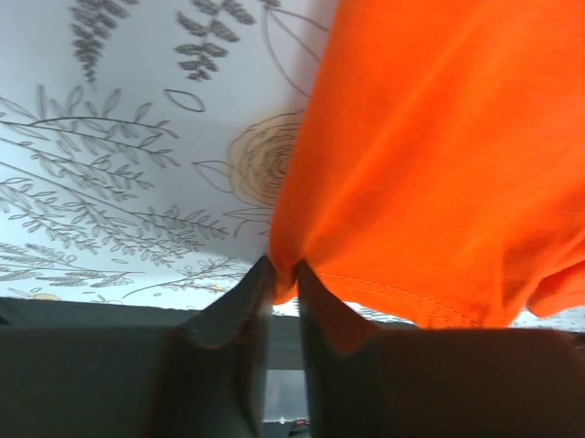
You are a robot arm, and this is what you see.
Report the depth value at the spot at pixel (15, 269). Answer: 142 mm
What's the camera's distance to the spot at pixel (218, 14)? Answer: 68 mm
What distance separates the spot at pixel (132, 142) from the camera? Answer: 92 mm
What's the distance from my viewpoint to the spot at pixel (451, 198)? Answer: 111 mm
